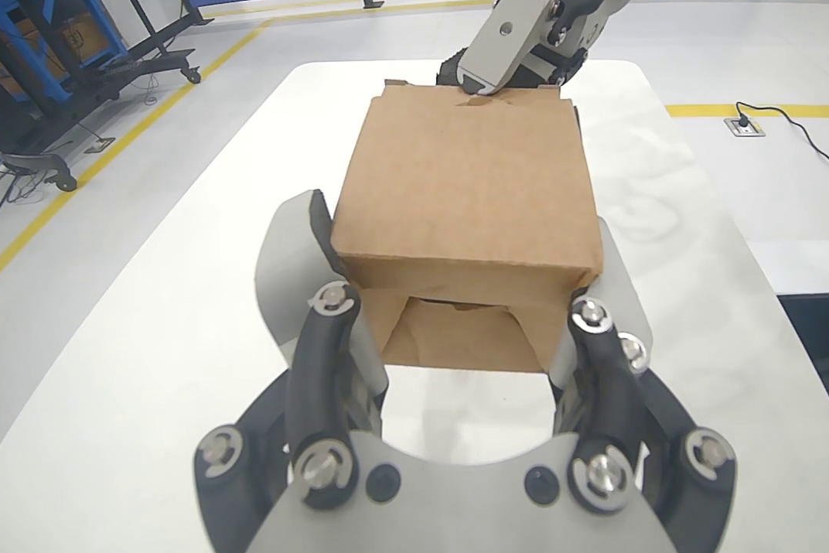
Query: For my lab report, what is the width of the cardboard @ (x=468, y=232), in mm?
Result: That'd be about 74 millimetres.
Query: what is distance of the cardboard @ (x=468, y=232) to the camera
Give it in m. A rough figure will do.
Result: It's 0.10 metres away.
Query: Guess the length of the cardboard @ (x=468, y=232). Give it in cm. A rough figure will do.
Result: I make the cardboard @ (x=468, y=232) about 11 centimetres.
